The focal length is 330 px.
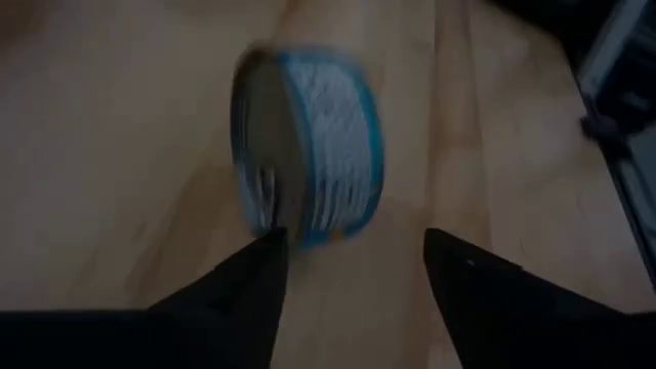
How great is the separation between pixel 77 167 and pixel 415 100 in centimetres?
22.3

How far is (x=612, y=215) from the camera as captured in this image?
28.0 centimetres

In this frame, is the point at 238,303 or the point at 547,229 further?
the point at 547,229

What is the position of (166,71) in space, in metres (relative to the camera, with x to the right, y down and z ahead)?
(-0.096, -0.069, 0.194)

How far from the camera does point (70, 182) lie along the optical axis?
14.6 centimetres

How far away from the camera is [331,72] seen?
0.115 meters

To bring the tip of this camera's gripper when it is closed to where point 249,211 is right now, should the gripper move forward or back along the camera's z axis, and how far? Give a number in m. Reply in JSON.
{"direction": "forward", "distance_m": 0.049}

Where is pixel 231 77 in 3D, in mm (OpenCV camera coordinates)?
(-63, -70, 209)

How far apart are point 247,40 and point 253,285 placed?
0.672ft

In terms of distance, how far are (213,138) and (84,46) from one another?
8.9cm

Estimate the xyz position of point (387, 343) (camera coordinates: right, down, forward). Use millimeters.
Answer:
(28, 75, 160)

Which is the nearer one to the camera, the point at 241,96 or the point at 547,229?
the point at 241,96

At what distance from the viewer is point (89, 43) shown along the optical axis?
185 millimetres

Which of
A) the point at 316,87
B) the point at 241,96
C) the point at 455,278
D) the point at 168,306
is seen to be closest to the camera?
the point at 168,306

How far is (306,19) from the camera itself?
26.6 cm

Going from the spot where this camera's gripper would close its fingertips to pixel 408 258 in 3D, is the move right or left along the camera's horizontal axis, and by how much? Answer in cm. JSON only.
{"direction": "right", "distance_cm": 3.4}

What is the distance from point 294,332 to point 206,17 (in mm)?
210

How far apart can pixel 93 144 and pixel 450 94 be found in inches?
10.14

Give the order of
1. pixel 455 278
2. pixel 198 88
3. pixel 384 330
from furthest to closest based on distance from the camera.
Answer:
pixel 198 88 → pixel 384 330 → pixel 455 278

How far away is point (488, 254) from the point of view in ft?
0.283

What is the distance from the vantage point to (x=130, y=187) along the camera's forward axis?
0.154 m

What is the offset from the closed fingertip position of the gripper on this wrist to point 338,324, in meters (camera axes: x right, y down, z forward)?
(-0.006, 0.045, 0.047)

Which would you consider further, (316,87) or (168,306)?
(316,87)

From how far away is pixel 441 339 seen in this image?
170mm

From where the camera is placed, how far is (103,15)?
0.650ft

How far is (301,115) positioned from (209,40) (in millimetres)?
153

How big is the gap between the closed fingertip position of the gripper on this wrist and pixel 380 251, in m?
0.078
